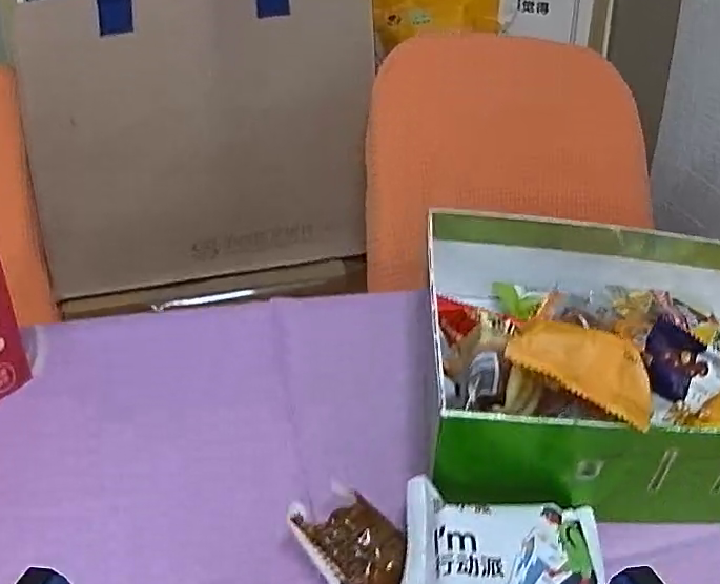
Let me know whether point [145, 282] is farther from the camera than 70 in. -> no
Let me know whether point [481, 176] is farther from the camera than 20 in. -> yes
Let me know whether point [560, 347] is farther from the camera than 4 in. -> yes
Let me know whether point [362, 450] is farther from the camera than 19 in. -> no
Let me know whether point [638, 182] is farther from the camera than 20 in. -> yes
